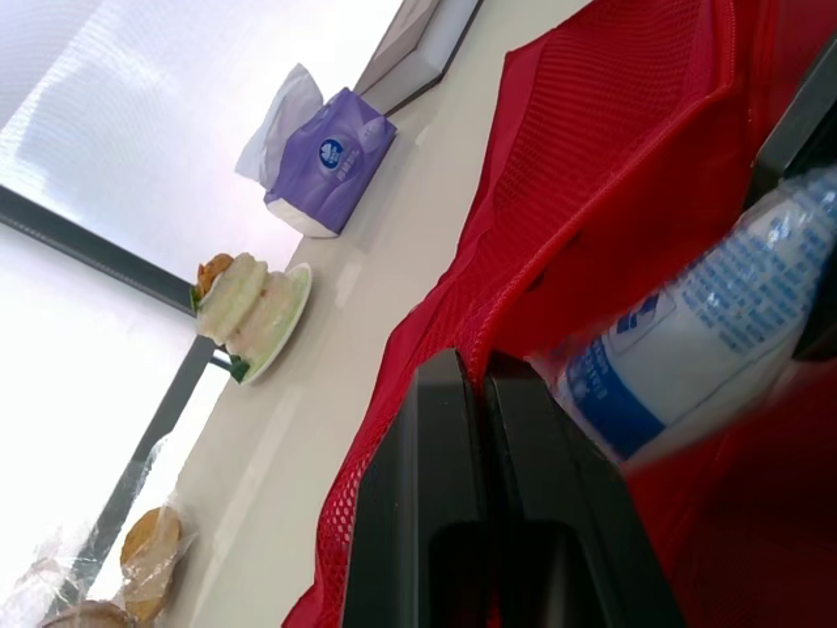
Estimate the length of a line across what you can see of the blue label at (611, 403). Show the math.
Real span ≈ 2.0 cm
Endpoints: (577, 357), (642, 445)
Span in pixels = √((642 − 577)² + (445 − 357)²) = 109 px
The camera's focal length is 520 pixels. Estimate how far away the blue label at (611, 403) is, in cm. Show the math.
Depth = focal length × real span / span in pixels = 520 × 2.0 / 109 = 9.5 cm
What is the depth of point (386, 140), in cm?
47.9
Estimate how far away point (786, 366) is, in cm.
8.5
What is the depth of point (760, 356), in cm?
8.4
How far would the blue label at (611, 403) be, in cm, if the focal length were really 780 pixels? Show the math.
Depth = focal length × real span / span in pixels = 780 × 2.0 / 109 = 14.3 cm
